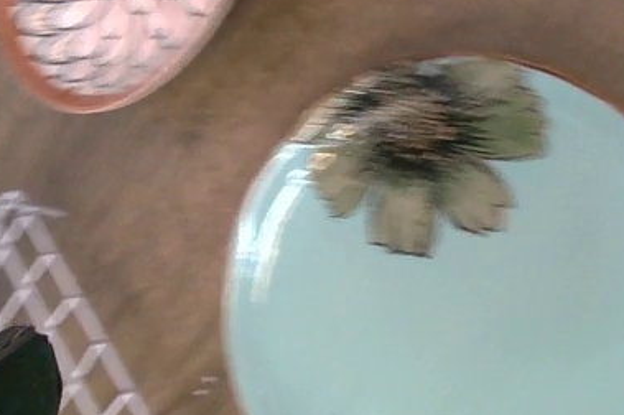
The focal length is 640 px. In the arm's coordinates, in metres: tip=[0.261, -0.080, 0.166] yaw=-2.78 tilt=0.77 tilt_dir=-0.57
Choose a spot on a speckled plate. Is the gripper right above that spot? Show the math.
Speckled plate: pixel (465, 252)
Going straight down, the gripper lands at: (567, 288)
Error right in the picture ~ -0.037 m
Error up in the picture ~ 0.012 m
Picture right, in the arm's axes = (cos(yaw), sin(yaw)) = (cos(-2.78), sin(-2.78)) = (-0.935, -0.354)
Picture up, in the arm's axes = (-sin(yaw), cos(yaw)) = (0.354, -0.935)
Move = error right * picture right + error up * picture up = -0.037 * (-0.935, -0.354) + 0.012 * (0.354, -0.935) = (0.039, 0.002) m
Target = tip + move = (0.261, -0.080) + (0.039, 0.002) = (0.300, -0.078) m
Distance to move = sqrt(0.039**2 + 0.002**2) = 0.039 m
Lined up (within 0.02 m)? 0.039 >= 0.02, so no
